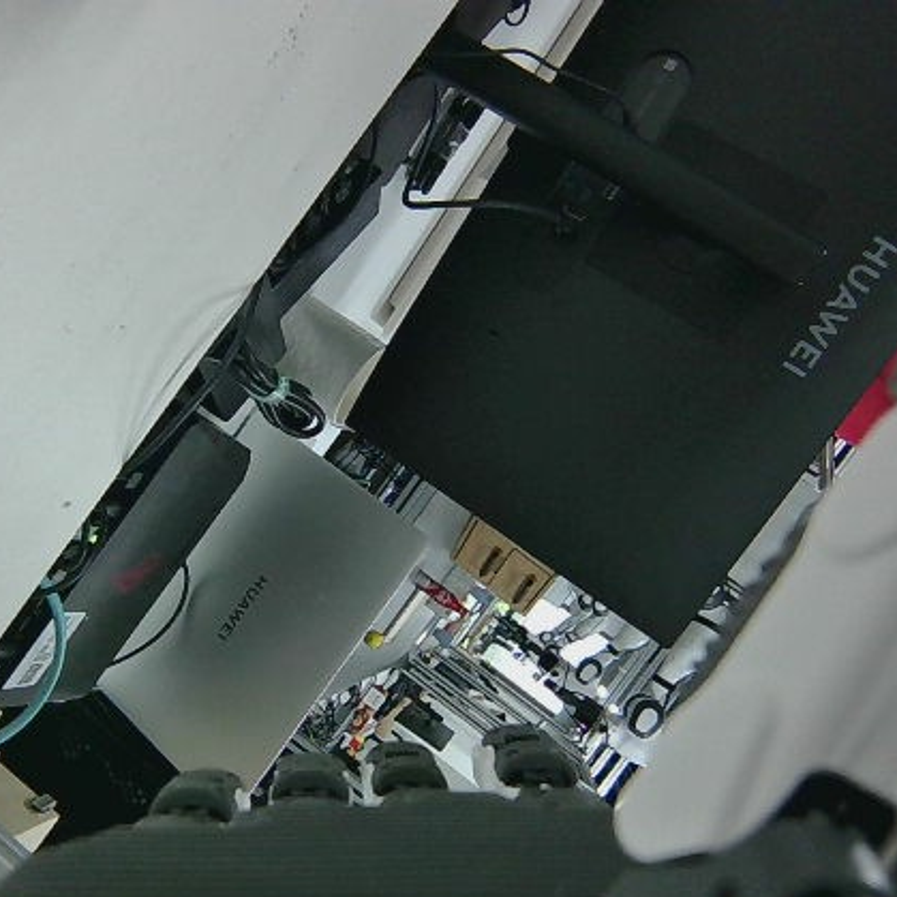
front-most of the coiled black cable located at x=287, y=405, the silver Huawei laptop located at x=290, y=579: the coiled black cable
